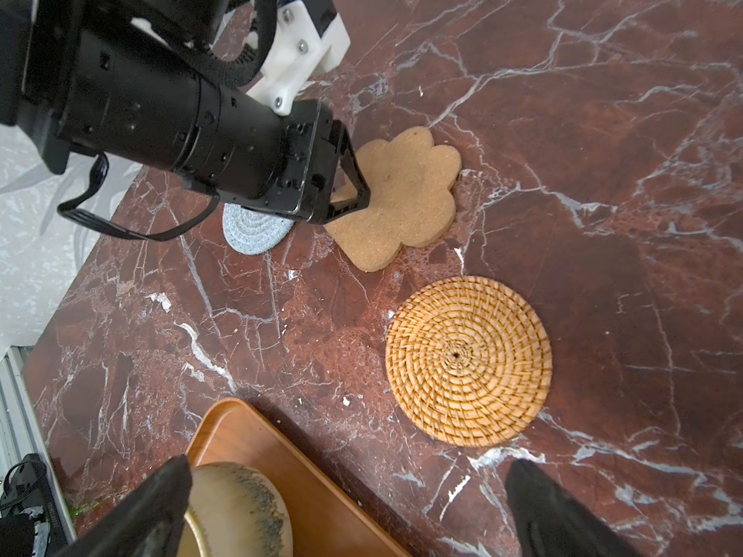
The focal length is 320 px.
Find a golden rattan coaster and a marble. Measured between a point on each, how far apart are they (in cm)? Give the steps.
Golden rattan coaster: pixel (468, 358), depth ≈ 21.8 cm
Marble: pixel (627, 118), depth ≈ 21.9 cm
Gap in the image plane ≈ 18.8 cm
Depth gap = 21.9 − 21.8 = 0.1 cm
Total distance = √(gap in the image plane² + depth gap²) = √(18.8² + 0.1²) = 18.8 cm
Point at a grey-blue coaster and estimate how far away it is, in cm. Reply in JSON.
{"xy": [255, 231], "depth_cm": 34.2}
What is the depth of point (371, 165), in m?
0.297
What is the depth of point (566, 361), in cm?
19.6
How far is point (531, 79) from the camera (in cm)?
25.8
